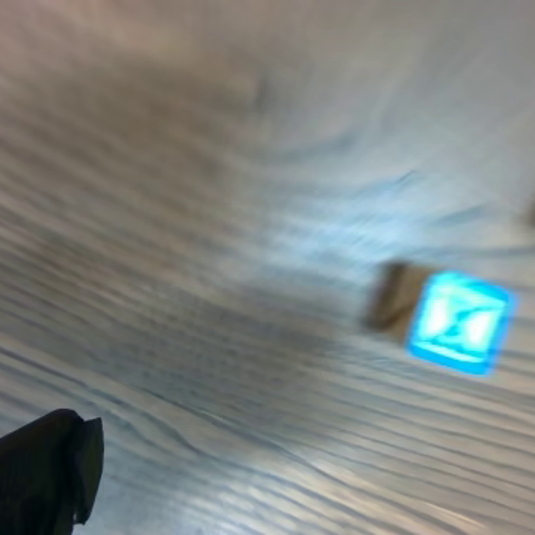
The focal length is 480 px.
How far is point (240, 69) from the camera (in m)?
0.179
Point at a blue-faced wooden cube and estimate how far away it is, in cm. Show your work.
Position in the image: (464, 306)
Edge pixels: (445, 365), (475, 279)
Size in pixels = sqrt((475 - 445)**2 + (365 - 279)**2) = 91 px
Physical size ~ 3.2 cm
Depth = focal length * physical size / size in pixels = 480 * 3.2 / 91 = 16.9 cm
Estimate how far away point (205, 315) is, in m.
0.183
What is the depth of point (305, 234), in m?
0.188
